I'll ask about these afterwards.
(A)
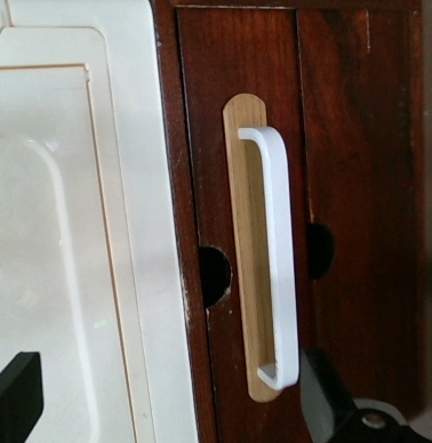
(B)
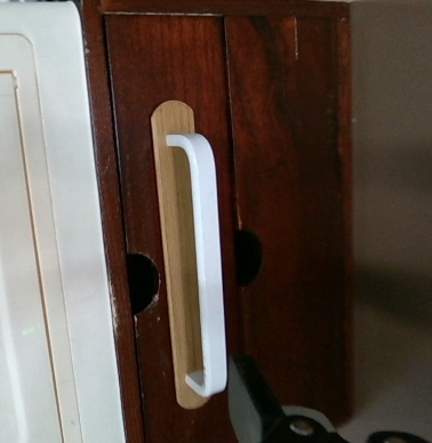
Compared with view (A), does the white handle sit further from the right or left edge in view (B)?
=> right
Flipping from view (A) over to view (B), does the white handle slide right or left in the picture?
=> left
